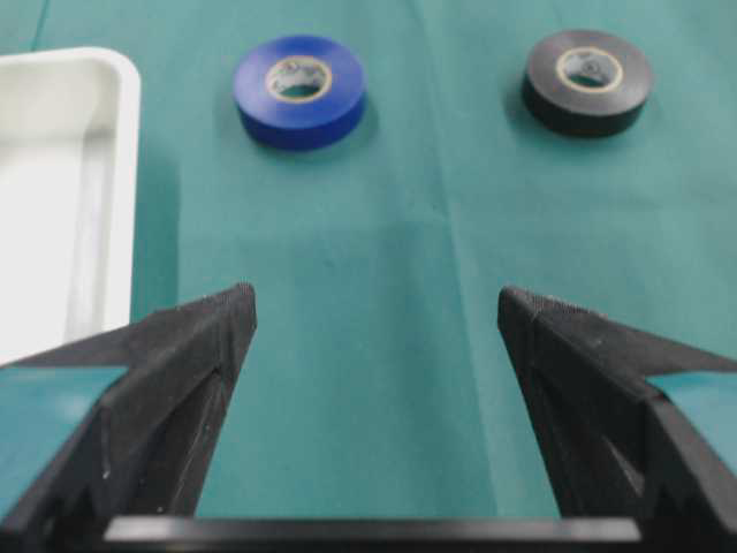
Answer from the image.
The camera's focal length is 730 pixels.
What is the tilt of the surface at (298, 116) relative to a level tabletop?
1°
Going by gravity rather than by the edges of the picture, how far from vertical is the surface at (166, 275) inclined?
90°
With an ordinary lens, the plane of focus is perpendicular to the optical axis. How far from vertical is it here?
57°
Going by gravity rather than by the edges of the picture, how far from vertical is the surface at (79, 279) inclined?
88°
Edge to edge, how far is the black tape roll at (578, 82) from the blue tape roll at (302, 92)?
9.2 cm
